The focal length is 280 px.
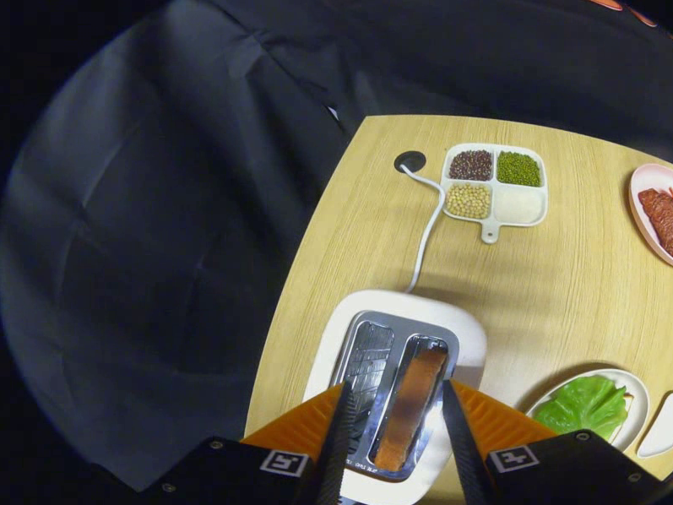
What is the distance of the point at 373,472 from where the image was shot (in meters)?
0.15

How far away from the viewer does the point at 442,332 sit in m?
0.17

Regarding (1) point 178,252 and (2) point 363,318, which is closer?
(2) point 363,318

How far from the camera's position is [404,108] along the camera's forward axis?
28.00 inches

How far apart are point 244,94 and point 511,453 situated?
84.4 centimetres

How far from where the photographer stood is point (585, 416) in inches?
6.15

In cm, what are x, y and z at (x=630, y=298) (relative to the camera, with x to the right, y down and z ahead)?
(37.3, 6.1, 20.0)

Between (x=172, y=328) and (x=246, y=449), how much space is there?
72.4cm

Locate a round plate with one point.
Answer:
(637, 397)

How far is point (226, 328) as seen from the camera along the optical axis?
772 mm

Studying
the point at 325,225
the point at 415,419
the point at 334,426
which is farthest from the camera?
the point at 325,225

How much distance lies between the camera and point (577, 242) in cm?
26.9

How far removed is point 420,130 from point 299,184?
480 mm

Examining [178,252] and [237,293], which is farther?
[237,293]

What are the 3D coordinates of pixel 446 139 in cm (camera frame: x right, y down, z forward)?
(18.7, -24.2, 44.0)

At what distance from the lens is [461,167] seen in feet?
1.25

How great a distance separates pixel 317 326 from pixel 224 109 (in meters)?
0.67

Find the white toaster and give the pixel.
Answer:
(397, 397)

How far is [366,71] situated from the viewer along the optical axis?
0.63 meters
